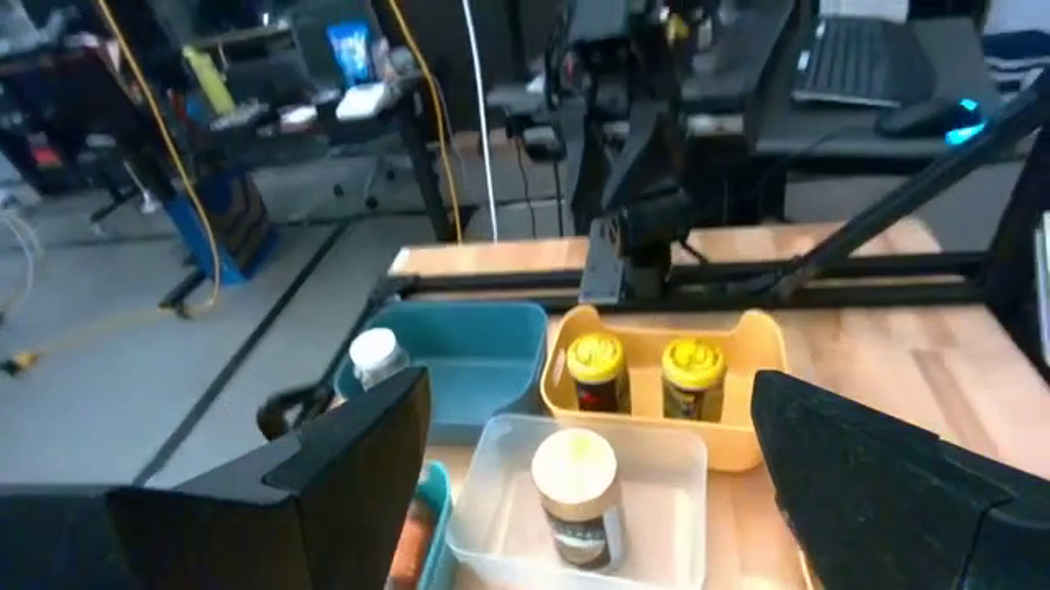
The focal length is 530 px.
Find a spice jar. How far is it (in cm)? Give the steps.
Position in the image: (575, 459)
Edge pixels: (542, 504), (620, 495)
Apparent span = √((620 − 542)² + (504 − 495)²) = 79 px
Real span ≈ 5.4 cm
Distance = focal length × real span ÷ apparent span = 530 × 5.4 ÷ 79 = 36.2 cm
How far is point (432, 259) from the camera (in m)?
0.835
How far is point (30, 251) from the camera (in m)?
3.441
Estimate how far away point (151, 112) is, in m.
1.952
